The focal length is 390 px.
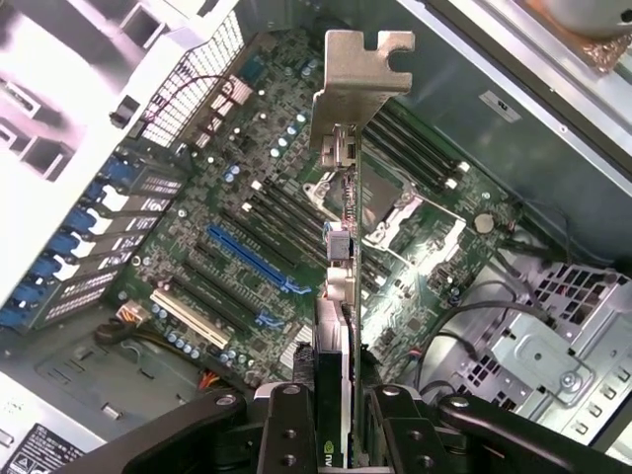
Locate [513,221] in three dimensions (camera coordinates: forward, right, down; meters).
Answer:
(0.389, 0.199, -0.020)

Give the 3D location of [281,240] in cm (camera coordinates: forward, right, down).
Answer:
(38.1, -3.2, -0.1)

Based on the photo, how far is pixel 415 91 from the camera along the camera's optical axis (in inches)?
13.34

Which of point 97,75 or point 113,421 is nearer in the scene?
point 113,421

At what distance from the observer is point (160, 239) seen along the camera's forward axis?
379 mm

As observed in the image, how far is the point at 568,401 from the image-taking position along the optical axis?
0.320 metres

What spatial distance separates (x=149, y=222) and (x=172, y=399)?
0.157 m

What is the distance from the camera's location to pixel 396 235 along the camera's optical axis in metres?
0.386

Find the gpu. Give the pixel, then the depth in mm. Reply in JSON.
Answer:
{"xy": [358, 90], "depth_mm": 105}

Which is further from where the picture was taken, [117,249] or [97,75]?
[97,75]

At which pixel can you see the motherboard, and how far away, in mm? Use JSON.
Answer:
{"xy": [246, 226], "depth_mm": 378}

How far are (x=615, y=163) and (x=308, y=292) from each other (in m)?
0.262

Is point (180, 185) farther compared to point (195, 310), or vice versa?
point (195, 310)

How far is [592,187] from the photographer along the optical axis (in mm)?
266

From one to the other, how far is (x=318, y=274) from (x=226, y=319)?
0.326 ft

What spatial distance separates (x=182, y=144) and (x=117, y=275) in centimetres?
14.1

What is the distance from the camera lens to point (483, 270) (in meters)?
0.397

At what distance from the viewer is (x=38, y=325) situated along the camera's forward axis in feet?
0.917

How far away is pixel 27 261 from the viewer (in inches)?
8.91
